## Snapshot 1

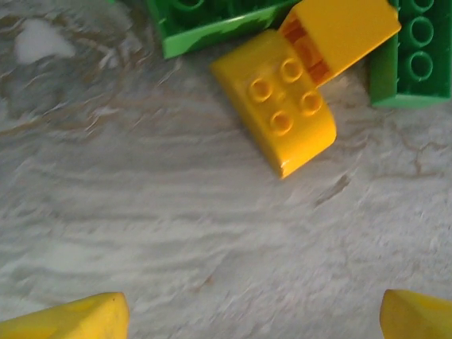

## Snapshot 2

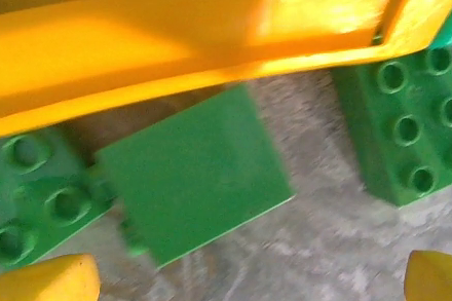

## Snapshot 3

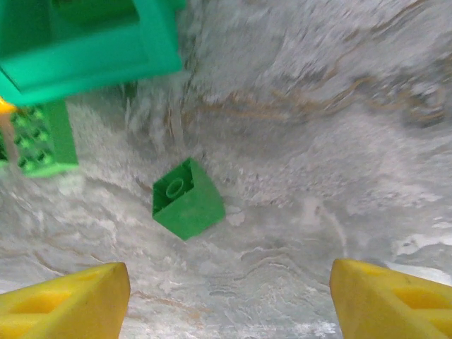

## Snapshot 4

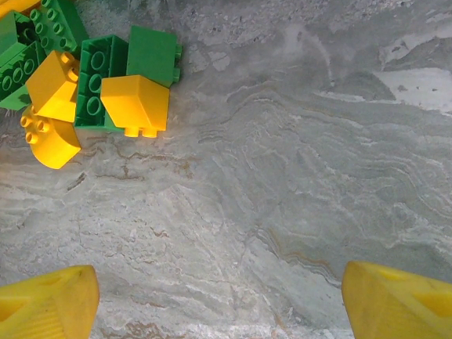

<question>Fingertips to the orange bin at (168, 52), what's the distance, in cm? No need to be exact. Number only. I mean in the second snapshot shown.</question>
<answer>5</answer>
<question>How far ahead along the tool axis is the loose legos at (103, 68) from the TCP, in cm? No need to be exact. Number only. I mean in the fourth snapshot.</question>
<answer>15</answer>
